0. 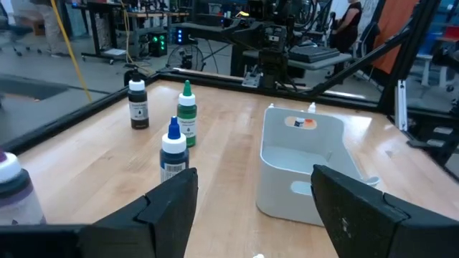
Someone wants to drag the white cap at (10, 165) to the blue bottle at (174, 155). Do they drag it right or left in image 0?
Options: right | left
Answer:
right
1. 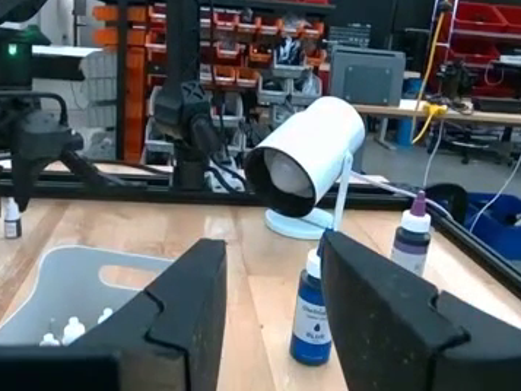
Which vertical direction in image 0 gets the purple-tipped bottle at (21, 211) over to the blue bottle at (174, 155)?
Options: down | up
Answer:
up
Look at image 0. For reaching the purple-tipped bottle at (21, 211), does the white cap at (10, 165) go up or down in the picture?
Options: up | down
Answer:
down
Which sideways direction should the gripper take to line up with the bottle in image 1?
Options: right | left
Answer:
right
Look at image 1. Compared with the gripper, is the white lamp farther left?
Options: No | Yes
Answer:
No
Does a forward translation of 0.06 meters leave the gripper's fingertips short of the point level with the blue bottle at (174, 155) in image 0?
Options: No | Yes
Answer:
Yes
